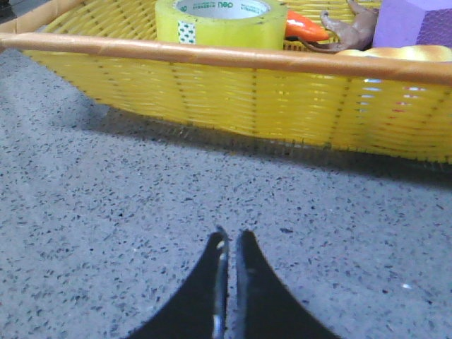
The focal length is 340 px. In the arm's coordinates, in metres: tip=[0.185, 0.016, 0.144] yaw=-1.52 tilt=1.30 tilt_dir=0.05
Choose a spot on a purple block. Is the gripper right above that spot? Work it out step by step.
Purple block: at (414, 23)
Spot straight below the gripper: (232, 317)
Offset right in the image ≈ 0.150 m
Offset up in the image ≈ 0.210 m
Image right, in the arm's axes = (cos(yaw), sin(yaw)) = (cos(-1.52), sin(-1.52)) = (0.051, -0.999)
Image up, in the arm's axes = (-sin(yaw), cos(yaw)) = (0.999, 0.051)
Move = offset right · image right + offset up · image up = 0.150 · (0.051, -0.999) + 0.210 · (0.999, 0.051) = (0.217, -0.139) m
Goal = tip + move = (0.185, 0.016) + (0.217, -0.139) = (0.402, -0.123) m
Distance to move = √(0.217² + (-0.139)²) = 0.258 m
Lined up (within 0.02 m)? 0.258 ≥ 0.02, so no
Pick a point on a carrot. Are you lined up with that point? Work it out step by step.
Carrot: at (305, 27)
Spot straight below the gripper: (232, 317)
Offset right in the image ≈ 0.079 m
Offset up in the image ≈ 0.273 m
Image right, in the arm's axes = (cos(yaw), sin(yaw)) = (cos(-1.52), sin(-1.52)) = (0.051, -0.999)
Image up, in the arm's axes = (-sin(yaw), cos(yaw)) = (0.999, 0.051)
Move = offset right · image right + offset up · image up = 0.079 · (0.051, -0.999) + 0.273 · (0.999, 0.051) = (0.277, -0.065) m
Goal = tip + move = (0.185, 0.016) + (0.277, -0.065) = (0.462, -0.049) m
Distance to move = √(0.277² + (-0.065)²) = 0.285 m
Lined up (within 0.02 m)? 0.285 ≥ 0.02, so no
